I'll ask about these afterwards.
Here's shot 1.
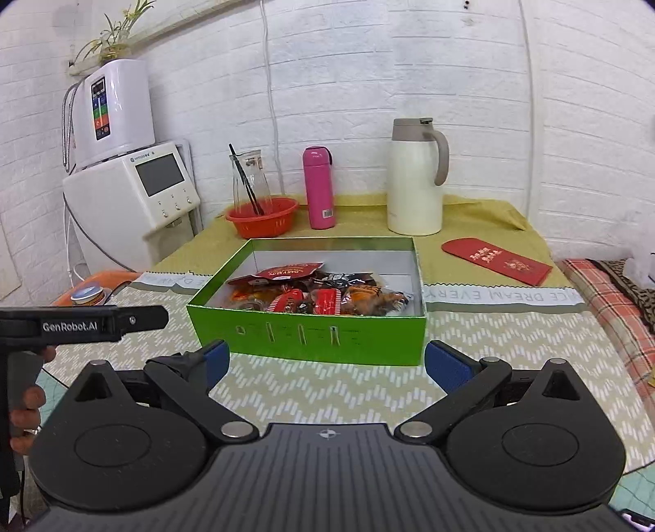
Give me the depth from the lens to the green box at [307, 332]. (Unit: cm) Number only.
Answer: 32.2
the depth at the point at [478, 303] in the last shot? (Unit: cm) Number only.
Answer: 41.0
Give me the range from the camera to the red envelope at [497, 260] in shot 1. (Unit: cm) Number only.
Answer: 51.7
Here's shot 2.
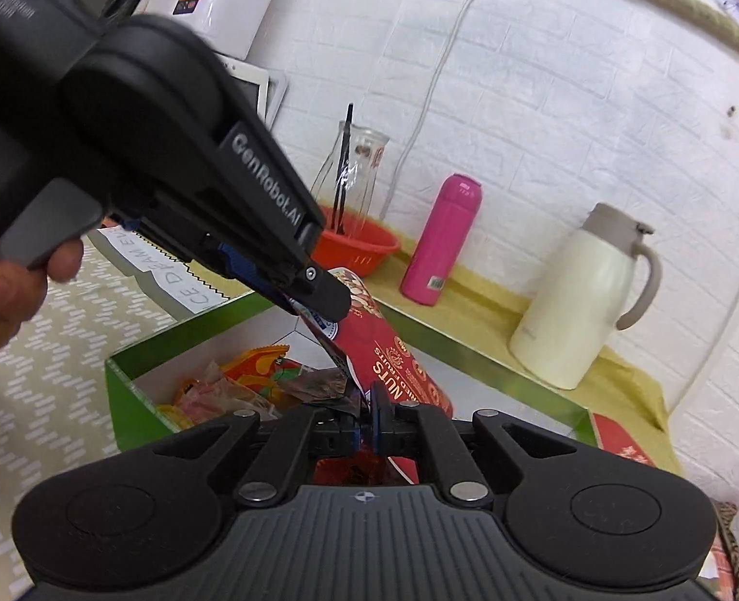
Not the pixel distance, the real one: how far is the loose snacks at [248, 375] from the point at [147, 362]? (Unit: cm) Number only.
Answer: 8.6
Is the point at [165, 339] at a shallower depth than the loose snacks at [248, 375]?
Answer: Yes.
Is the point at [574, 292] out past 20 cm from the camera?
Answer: Yes.
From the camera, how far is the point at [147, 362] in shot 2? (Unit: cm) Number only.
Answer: 16.2
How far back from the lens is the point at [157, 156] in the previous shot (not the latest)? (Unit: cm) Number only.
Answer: 73.3
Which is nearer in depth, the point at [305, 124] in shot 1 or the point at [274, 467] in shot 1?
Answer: point at [274, 467] in shot 1
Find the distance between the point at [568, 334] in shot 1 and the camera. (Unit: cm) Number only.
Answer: 31.1
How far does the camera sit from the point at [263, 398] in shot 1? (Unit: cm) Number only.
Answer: 29.8
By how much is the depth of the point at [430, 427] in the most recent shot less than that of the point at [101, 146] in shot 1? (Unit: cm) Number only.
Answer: 55.9
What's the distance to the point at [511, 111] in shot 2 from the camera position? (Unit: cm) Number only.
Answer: 50.1
